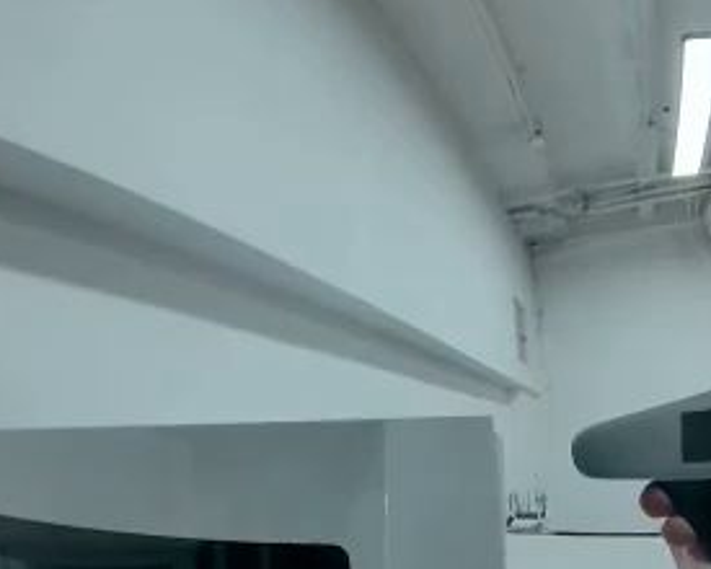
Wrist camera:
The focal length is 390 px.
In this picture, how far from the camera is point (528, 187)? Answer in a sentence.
It's about 3.13 m away.
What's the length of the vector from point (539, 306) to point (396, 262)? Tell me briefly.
Approximately 2.79 m.
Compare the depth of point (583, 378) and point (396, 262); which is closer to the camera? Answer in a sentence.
The closer one is point (396, 262).
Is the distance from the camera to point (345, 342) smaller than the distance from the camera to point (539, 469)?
Yep.
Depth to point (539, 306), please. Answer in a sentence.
I'd estimate 3.76 m.
